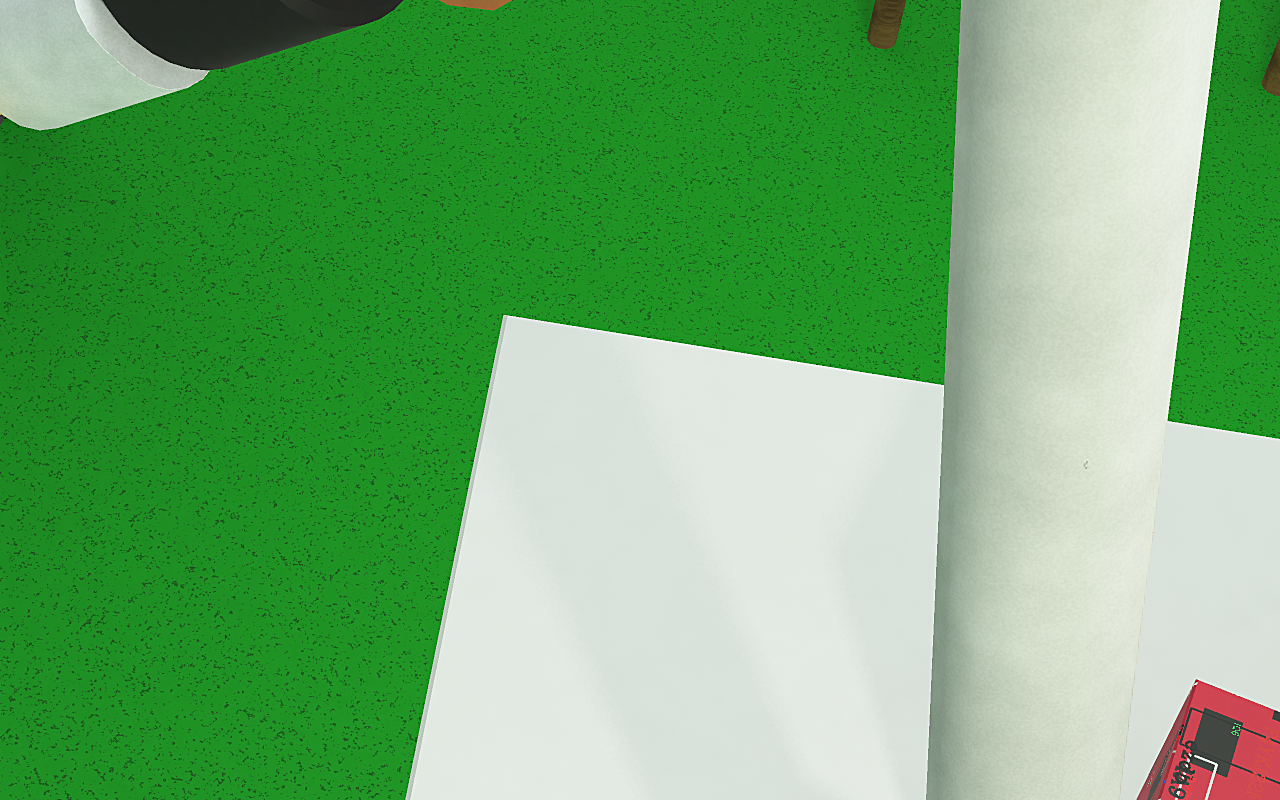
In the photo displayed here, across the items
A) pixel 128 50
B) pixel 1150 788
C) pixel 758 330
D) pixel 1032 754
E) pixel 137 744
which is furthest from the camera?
pixel 758 330

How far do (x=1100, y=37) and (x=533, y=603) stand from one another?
1.986 ft

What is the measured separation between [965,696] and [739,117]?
1.70 metres

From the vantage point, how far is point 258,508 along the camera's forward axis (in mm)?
1908

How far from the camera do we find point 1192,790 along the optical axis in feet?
2.62

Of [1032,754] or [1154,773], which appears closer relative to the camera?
[1032,754]

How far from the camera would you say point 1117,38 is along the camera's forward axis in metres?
0.46

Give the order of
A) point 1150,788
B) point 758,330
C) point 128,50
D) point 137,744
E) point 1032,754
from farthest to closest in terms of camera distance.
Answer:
point 758,330, point 137,744, point 1150,788, point 128,50, point 1032,754

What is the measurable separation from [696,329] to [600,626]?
42.12 inches

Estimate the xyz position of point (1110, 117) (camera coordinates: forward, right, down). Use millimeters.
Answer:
(468, 88, -53)

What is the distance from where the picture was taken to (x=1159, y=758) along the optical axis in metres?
0.85

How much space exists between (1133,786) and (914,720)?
0.09 m

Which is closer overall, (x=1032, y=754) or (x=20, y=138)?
(x=1032, y=754)

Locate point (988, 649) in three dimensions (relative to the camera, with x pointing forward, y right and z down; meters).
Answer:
(0.574, 0.080, 0.057)

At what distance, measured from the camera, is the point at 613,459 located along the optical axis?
1.08 m

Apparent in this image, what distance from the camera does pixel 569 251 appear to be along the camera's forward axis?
2.12 metres

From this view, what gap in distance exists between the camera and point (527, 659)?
1.01 m

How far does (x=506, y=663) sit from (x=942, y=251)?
1.23m

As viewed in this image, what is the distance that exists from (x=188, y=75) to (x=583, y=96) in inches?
63.12

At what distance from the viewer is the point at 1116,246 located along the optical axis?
1.604 ft

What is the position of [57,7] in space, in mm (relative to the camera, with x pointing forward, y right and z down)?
(645, -150, -101)

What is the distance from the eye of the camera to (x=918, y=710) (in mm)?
1016

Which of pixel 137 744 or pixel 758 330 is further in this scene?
pixel 758 330
